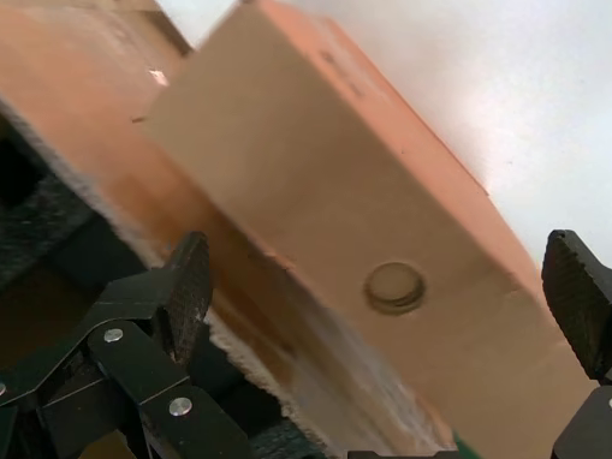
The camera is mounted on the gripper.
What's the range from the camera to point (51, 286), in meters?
approximately 0.465 m
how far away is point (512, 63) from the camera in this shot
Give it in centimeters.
approximately 36.1 cm
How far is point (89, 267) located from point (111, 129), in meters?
approximately 0.261 m
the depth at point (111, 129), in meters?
approximately 0.237 m
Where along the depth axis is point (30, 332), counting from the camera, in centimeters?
approximately 44.2 cm
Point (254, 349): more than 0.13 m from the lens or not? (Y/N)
Y
